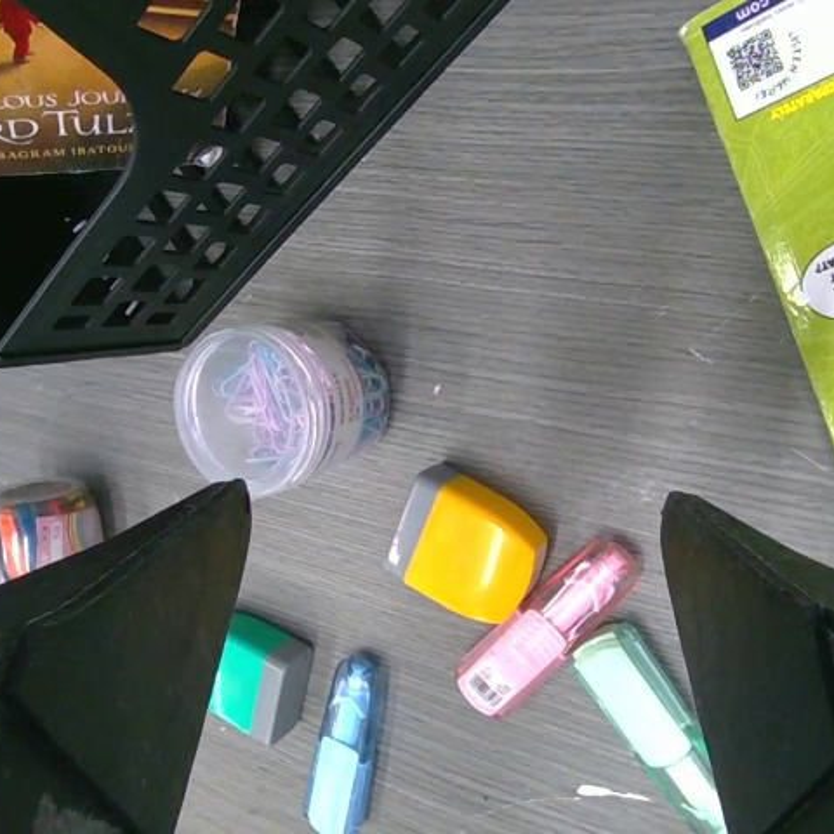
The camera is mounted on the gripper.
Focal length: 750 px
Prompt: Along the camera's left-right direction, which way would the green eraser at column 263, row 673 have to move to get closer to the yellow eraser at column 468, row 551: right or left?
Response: Right.

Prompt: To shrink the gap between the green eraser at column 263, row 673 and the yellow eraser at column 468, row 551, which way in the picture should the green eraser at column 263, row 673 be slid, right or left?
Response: Right.

